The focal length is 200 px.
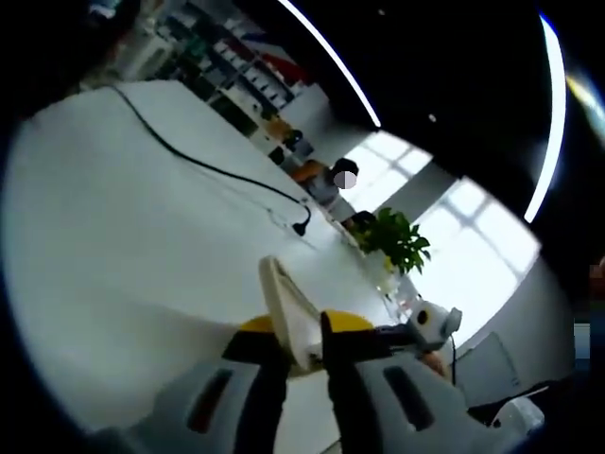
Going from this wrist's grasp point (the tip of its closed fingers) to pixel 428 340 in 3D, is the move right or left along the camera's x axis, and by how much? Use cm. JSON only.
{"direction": "right", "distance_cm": 19.8}

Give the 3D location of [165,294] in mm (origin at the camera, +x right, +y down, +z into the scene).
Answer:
(-107, 53, 114)

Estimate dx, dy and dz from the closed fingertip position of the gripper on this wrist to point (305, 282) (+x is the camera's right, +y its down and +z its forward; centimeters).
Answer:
(-0.2, 4.8, 20.6)

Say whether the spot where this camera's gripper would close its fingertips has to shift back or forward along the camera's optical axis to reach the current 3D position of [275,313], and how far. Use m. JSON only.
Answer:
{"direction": "back", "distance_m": 0.036}

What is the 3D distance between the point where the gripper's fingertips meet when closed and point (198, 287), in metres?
0.096

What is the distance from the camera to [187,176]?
24.2 centimetres

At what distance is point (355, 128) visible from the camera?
14.874 feet

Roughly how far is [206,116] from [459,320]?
84.7cm

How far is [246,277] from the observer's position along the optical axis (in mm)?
214

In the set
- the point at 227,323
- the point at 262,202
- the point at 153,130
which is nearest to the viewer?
the point at 227,323

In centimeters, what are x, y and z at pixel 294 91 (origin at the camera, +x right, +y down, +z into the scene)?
(-34.2, -329.7, 409.1)

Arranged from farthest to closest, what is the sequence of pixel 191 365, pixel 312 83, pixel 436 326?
1. pixel 312 83
2. pixel 436 326
3. pixel 191 365

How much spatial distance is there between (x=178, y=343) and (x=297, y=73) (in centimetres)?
533.0

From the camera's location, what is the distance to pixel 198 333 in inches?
4.51

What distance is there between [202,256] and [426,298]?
102.29 inches

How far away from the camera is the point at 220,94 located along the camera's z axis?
222.9 centimetres

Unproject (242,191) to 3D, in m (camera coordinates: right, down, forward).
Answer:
(-0.133, -0.067, 0.383)

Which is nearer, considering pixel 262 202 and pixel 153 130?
pixel 153 130

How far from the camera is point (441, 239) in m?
2.242

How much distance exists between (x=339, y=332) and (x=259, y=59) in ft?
16.791

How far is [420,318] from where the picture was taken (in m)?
0.273

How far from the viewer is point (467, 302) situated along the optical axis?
1651 millimetres

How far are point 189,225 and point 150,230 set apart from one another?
54 mm

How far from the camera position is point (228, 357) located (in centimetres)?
6.4

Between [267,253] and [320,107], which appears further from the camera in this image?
[320,107]

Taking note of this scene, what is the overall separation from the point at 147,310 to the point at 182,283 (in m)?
0.045

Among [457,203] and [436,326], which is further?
[457,203]
